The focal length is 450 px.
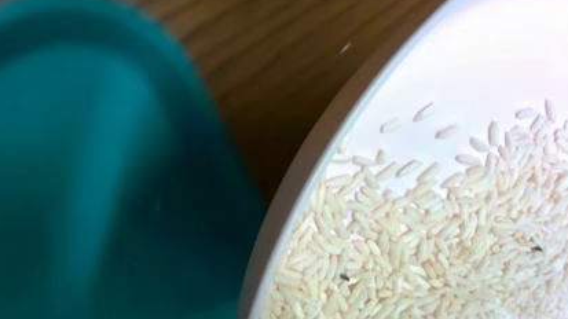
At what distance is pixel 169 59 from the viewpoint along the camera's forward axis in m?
0.187

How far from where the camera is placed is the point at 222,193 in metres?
0.203

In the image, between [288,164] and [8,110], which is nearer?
[8,110]

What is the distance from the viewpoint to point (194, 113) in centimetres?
19.4

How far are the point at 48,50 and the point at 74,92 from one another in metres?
0.017

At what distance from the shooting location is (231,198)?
0.206m

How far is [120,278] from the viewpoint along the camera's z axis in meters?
0.176

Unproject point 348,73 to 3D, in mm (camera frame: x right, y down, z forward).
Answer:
(34, -46, 251)

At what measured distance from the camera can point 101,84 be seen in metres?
0.170

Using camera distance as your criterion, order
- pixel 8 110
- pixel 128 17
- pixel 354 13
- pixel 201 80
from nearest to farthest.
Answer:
pixel 8 110, pixel 128 17, pixel 201 80, pixel 354 13

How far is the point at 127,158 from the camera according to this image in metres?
0.177

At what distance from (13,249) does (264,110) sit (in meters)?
0.126

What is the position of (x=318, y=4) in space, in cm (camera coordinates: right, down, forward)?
(1.7, -7.9, 23.8)

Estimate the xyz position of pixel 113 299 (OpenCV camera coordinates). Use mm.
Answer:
(-70, 58, 174)

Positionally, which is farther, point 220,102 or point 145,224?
point 220,102

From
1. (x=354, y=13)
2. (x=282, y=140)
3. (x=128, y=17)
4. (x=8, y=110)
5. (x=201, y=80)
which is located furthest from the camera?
(x=354, y=13)

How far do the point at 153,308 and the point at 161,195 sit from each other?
0.049 metres

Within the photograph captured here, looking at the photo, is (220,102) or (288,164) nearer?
(220,102)

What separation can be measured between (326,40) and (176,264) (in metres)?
0.138

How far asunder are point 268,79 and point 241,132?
0.030 m

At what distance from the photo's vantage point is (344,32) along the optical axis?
249 millimetres

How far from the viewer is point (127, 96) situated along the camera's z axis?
176 millimetres
